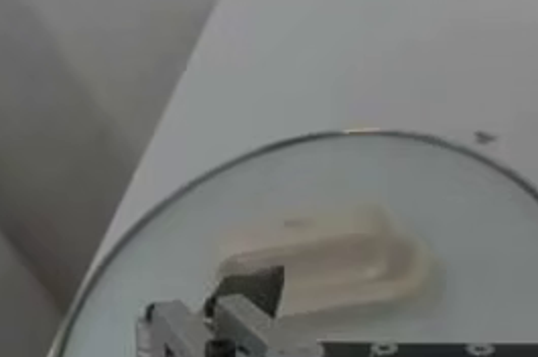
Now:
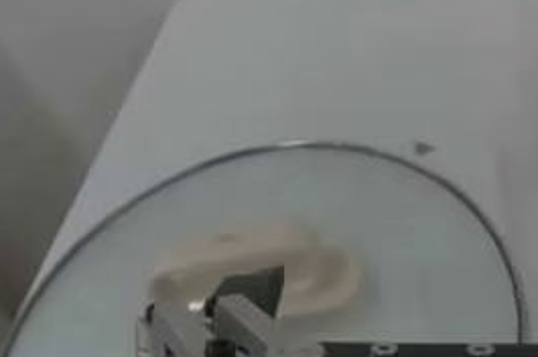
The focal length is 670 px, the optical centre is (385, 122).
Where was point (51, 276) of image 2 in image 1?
[109, 259]
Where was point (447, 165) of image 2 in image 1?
[511, 155]
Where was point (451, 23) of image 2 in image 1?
[508, 11]
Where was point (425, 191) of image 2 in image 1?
[489, 181]
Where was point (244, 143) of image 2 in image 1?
[300, 129]
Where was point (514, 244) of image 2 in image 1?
out of view
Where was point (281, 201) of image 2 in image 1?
[341, 189]
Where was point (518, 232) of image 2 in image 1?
out of view
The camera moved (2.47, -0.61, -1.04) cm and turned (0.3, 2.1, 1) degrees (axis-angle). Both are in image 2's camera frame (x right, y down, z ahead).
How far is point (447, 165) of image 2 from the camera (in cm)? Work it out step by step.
Same point in image 1: (511, 155)
Lens distortion: small
Without the rotation = (511, 155) rotated by (-0.3, -2.1, -1) degrees = (486, 156)
Parallax in x = 486 - 447 = 39 px
Pixels from centre = 486 - 385 = 101 px
Depth = (focal length × move right - pixels from centre × move ahead) / parallax = (670 × 2.47 - 101 × (-1.04)) / 39 = (1654.9 - (-105.04)) / 39 = 1759.94 / 39 = 45.1 cm
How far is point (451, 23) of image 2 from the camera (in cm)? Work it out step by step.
Same point in image 1: (508, 11)
Lens distortion: small
Without the rotation = (508, 11) rotated by (-0.3, -2.1, -1) degrees = (481, 13)
Parallax in x = 481 - 451 = 30 px
Pixels from centre = 481 - 385 = 96 px
Depth = (focal length × move right - pixels from centre × move ahead) / parallax = (670 × 2.47 - 96 × (-1.04)) / 30 = (1654.9 - (-99.84)) / 30 = 1754.74 / 30 = 58.5 cm
